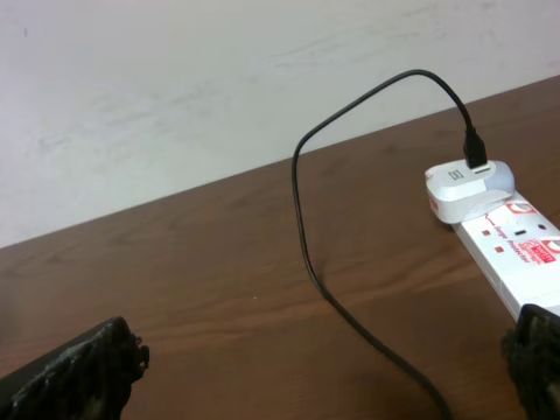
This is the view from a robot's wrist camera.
Q: If I slice the image with a vertical cut through the gripper, which piece, right or left, would not contain the white adapter at column 469, row 189?
A: Left.
Q: If you stood in front of the camera facing into its lens, which hand would be on the side of the white adapter at column 469, row 189: right or left?
A: Left.
